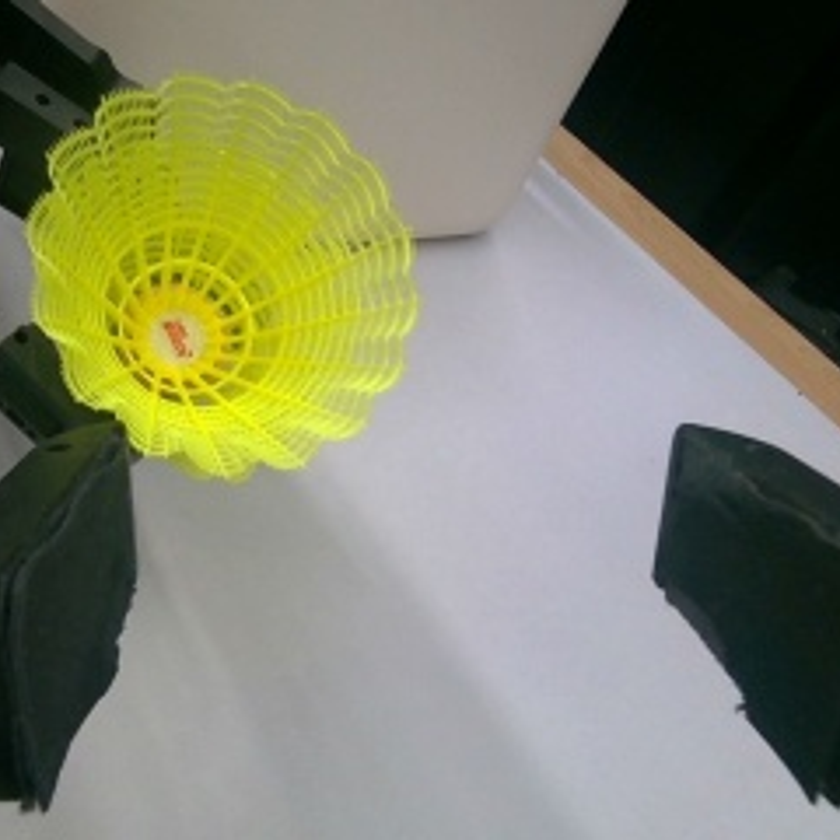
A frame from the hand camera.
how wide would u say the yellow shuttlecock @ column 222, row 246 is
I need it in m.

0.072

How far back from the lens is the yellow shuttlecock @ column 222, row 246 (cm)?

16.5

